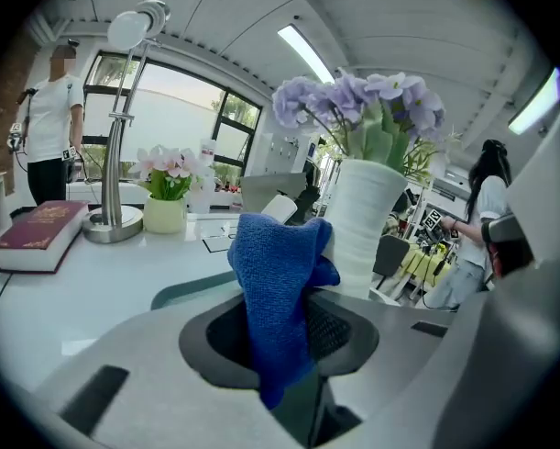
Measured in 3D, the distance from the white flower pot at 367,226 to the blue cloth at 281,294 is 8 cm.
The range offset of point 392,250 beyond the white flower pot at 367,226 is 101 cm.
Judging by eye, the blue cloth at 281,294 is 8 cm from the camera.
For point 260,323 versus point 243,151, closer to the camera is point 260,323.
The picture puts point 166,162 at a depth of 21 cm.
Point 231,221 appears at a camera distance of 46 cm.
The distance from point 166,162 to point 260,323 is 31 cm.
